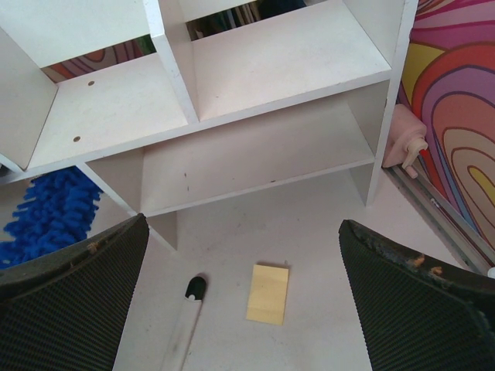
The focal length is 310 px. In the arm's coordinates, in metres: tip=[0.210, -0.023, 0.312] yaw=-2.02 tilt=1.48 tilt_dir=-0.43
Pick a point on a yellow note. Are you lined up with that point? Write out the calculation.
Yellow note: at (268, 285)
Spot straight below the gripper: (299, 333)
Offset right in the picture ≈ -0.038 m
Offset up in the picture ≈ 0.064 m
Picture right, in the arm's axes = (cos(yaw), sin(yaw)) = (cos(-2.02), sin(-2.02)) = (-0.434, -0.901)
Picture up, in the arm's axes = (-sin(yaw), cos(yaw)) = (0.901, -0.434)
Move = offset right × picture right + offset up × picture up = -0.038 × (-0.434, -0.901) + 0.064 × (0.901, -0.434) = (0.074, 0.006) m
New position = tip + move = (0.210, -0.023) + (0.074, 0.006) = (0.284, -0.017) m
Length of the move = √(0.074² + 0.006²) = 0.074 m
Lined up (within 0.02 m)? 0.074 ≥ 0.02, so no
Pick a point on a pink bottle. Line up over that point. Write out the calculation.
Pink bottle: at (406, 142)
Spot straight below the gripper: (299, 333)
Offset right in the picture ≈ 0.187 m
Offset up in the picture ≈ 0.251 m
Picture right, in the arm's axes = (cos(yaw), sin(yaw)) = (cos(-2.02), sin(-2.02)) = (-0.434, -0.901)
Picture up, in the arm's axes = (-sin(yaw), cos(yaw)) = (0.901, -0.434)
Move = offset right × picture right + offset up × picture up = 0.187 × (-0.434, -0.901) + 0.251 × (0.901, -0.434) = (0.145, -0.277) m
New position = tip + move = (0.210, -0.023) + (0.145, -0.277) = (0.355, -0.300) m
Length of the move = √(0.145² + (-0.277)²) = 0.313 m
Lined up to begin with (within 0.02 m)? 0.313 ≥ 0.02, so no
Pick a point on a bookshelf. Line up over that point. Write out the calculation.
Bookshelf: at (282, 98)
Spot straight below the gripper: (299, 333)
Offset right in the picture ≈ 0.020 m, after correcting for the viewing angle (in raw pixels, the point is left of the landing spot)
Offset up in the picture ≈ 0.158 m
Picture right, in the arm's axes = (cos(yaw), sin(yaw)) = (cos(-2.02), sin(-2.02)) = (-0.434, -0.901)
Picture up, in the arm's axes = (-sin(yaw), cos(yaw)) = (0.901, -0.434)
Move = offset right × picture right + offset up × picture up = 0.020 × (-0.434, -0.901) + 0.158 × (0.901, -0.434) = (0.134, -0.087) m
New position = tip + move = (0.210, -0.023) + (0.134, -0.087) = (0.344, -0.110) m
Length of the move = √(0.134² + (-0.087)²) = 0.160 m
Lined up to begin with (within 0.02 m)? 0.160 ≥ 0.02, so no
